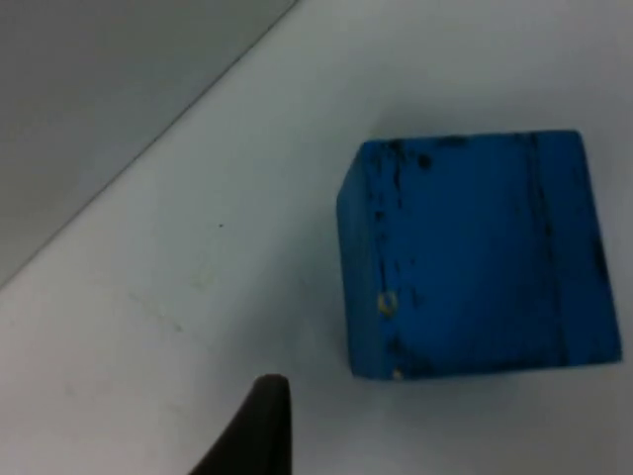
**will need to grip the blue block, how wide is it
I need it in inches.**
Around 2.4 inches

